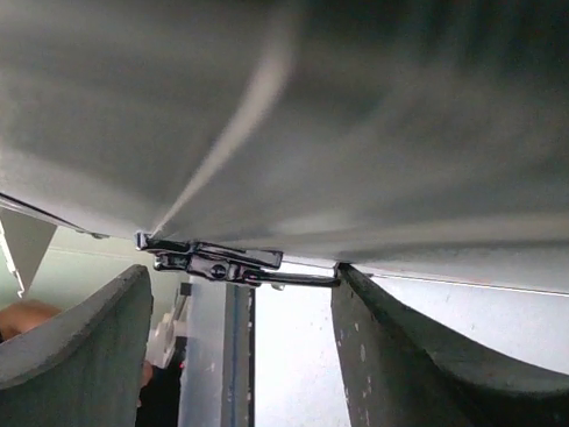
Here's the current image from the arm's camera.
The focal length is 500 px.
depth of point (186, 361)
Options: 23.0 in | 13.7 in | 38.6 in | 64.7 in
-> 38.6 in
I want to know how far point (90, 313) is from the camera.
Options: 2.1 in | 1.1 in | 3.9 in | 0.6 in
-> 3.9 in
Report the depth value at point (490, 371).
Options: 1.3 in | 2.8 in
-> 2.8 in
Please tell me whether point (355, 286) or point (421, 299) is farther from the camera.
Options: point (421, 299) | point (355, 286)
-> point (421, 299)
Estimate depth: point (365, 417).
Options: 2.5 in | 4.2 in
-> 4.2 in
distance from point (186, 361) to point (90, 313)?
Options: 18.6 in | 36.9 in
-> 36.9 in
How far off is point (391, 406) from whoever took this picture?
Options: 0.3 in | 3.5 in | 1.6 in | 0.7 in
-> 3.5 in
